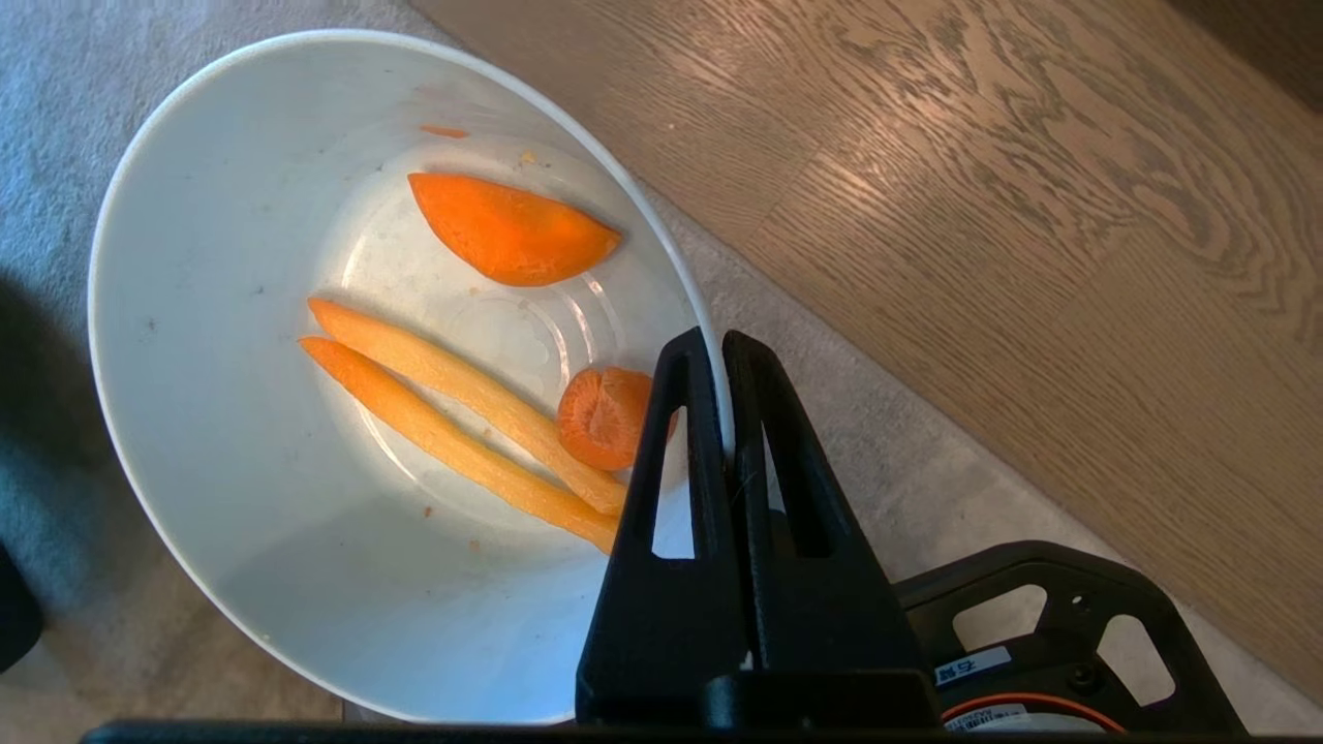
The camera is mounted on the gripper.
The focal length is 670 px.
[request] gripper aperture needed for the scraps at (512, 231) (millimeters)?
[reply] About 20 millimeters, judging by the image.
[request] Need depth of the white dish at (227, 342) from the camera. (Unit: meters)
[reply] About 0.143 meters.
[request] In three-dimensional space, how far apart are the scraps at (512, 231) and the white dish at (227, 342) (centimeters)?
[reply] That's roughly 6.7 centimeters.
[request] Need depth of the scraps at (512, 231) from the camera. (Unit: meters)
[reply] Approximately 0.138 meters.
